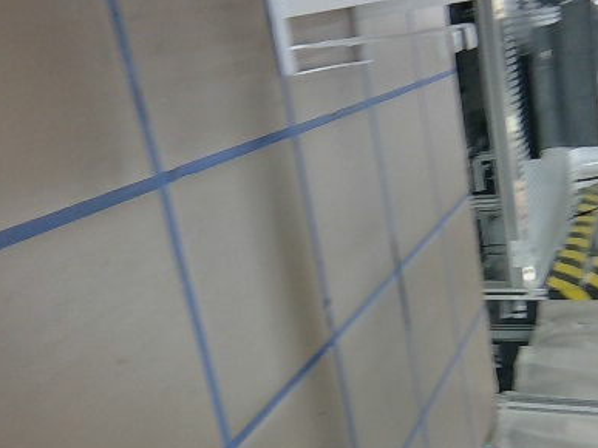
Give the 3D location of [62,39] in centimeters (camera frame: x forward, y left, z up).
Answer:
(47.6, 15.3, 11.9)

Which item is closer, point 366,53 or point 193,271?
point 193,271

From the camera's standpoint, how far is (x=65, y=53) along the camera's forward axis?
1.563ft

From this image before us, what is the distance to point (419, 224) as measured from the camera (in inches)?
44.12

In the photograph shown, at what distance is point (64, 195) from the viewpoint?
0.467m

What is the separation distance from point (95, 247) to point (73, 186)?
0.044 m

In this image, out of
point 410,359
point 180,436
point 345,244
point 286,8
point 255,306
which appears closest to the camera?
point 180,436

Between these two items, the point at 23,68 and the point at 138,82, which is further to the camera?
the point at 138,82

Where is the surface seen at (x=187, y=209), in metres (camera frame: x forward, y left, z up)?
(0.585, 0.090, 0.012)

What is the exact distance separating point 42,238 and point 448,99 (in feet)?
3.205

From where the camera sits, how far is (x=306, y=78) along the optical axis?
79.4 cm

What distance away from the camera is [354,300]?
875mm

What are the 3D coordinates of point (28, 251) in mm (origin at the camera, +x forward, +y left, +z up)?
(438, 164, -17)

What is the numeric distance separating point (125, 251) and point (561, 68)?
5.509 feet

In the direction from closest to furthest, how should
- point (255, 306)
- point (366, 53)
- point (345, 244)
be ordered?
point (255, 306), point (345, 244), point (366, 53)

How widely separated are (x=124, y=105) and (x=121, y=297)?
138mm

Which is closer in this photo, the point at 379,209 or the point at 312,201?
the point at 312,201

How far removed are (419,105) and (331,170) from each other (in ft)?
1.215

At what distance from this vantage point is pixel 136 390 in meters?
0.515

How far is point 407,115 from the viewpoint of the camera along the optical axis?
108.9cm

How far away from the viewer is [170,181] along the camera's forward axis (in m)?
0.566

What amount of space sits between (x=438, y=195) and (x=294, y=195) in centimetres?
52.1

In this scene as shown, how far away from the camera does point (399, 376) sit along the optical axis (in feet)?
3.316
